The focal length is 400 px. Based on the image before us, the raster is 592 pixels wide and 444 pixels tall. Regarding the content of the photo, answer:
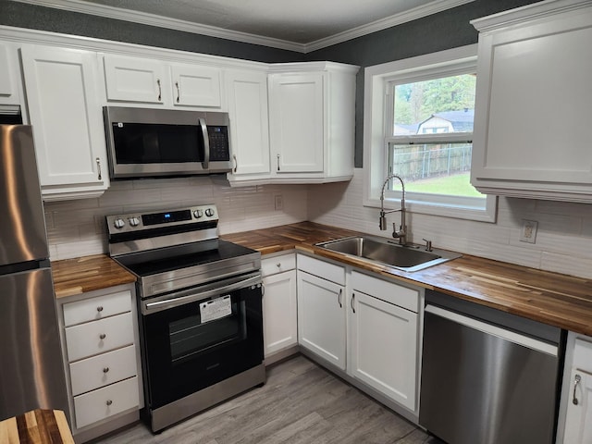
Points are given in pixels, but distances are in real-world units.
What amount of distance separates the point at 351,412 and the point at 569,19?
224 cm

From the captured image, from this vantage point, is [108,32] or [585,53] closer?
[585,53]

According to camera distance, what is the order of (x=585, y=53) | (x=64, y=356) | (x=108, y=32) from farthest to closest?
(x=108, y=32) → (x=64, y=356) → (x=585, y=53)

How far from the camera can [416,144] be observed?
9.04 ft

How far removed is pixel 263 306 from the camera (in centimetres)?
268

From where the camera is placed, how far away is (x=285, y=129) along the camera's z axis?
9.46 feet

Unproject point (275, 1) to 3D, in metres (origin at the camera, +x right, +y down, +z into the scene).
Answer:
(-0.12, -1.27, 2.28)

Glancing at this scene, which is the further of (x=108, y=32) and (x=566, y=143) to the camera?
(x=108, y=32)

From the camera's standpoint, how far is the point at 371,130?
2881 mm

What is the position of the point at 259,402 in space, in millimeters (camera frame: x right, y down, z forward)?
(-229, 1135, 2490)

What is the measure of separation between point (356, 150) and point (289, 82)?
2.34 feet

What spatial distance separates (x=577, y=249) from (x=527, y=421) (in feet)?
2.86

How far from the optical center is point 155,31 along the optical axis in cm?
258

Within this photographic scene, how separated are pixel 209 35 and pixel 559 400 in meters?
2.88

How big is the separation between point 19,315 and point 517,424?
2103 mm

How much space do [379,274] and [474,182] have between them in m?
0.68

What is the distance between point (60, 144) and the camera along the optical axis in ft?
6.81

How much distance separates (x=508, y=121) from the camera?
1820mm

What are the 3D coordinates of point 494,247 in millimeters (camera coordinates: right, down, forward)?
(1134, 145, 2268)

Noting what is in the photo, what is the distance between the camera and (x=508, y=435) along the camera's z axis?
67.5 inches

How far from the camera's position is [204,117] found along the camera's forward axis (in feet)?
8.16

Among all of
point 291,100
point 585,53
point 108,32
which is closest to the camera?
point 585,53
